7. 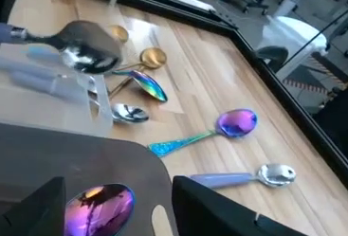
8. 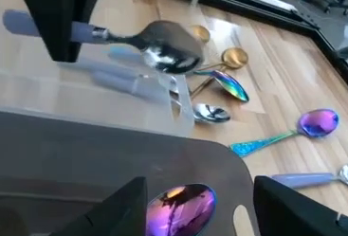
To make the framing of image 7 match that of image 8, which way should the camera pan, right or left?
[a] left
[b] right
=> a
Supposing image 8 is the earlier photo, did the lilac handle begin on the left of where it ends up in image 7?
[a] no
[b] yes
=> a
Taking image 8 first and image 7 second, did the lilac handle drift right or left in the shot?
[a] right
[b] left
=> b
